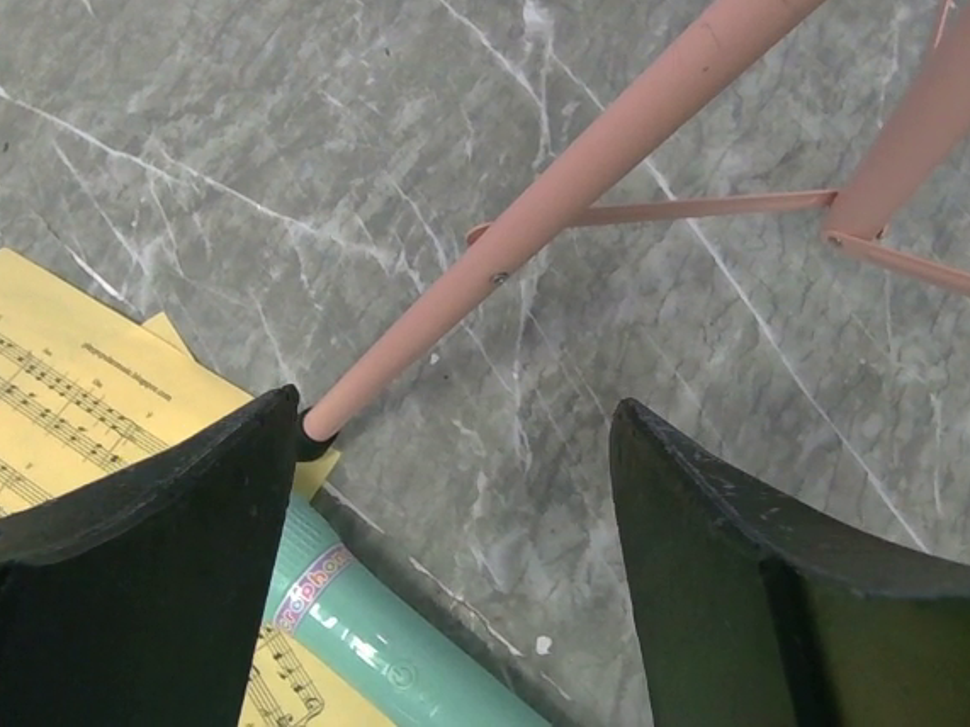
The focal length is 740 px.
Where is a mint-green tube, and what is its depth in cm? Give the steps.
Pixel: (332, 607)
Endpoints: (349, 684), (415, 613)
Span in pixels = √((415 - 349)² + (684 - 613)²) = 97 px
Real span ≈ 3.2 cm
Depth = focal length · real span / span in pixels = 740 · 3.2 / 97 = 24.4 cm
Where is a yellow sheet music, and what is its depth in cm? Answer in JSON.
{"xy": [16, 394], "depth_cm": 32.1}
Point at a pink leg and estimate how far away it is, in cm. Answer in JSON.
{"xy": [620, 128], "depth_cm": 15.1}
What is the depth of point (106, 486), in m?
0.095
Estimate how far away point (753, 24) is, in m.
0.128
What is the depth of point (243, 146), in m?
0.361
